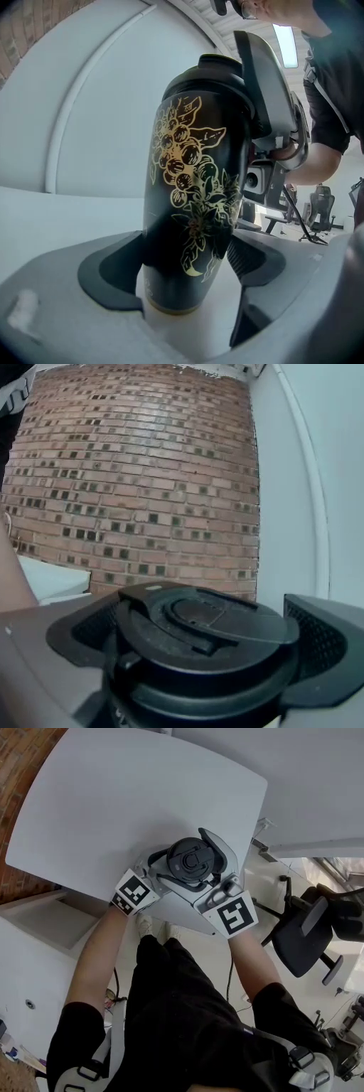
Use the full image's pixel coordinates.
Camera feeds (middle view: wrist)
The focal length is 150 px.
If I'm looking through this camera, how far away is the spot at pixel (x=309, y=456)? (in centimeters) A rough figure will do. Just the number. 38
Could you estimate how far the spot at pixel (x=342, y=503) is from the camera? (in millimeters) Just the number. 297
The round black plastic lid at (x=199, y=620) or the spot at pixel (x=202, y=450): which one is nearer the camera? round black plastic lid at (x=199, y=620)
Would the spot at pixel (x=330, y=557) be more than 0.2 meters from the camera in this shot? yes
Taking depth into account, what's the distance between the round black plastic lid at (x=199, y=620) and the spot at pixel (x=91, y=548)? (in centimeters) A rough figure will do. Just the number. 75
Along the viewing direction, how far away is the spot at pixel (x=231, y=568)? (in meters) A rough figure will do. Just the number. 0.75
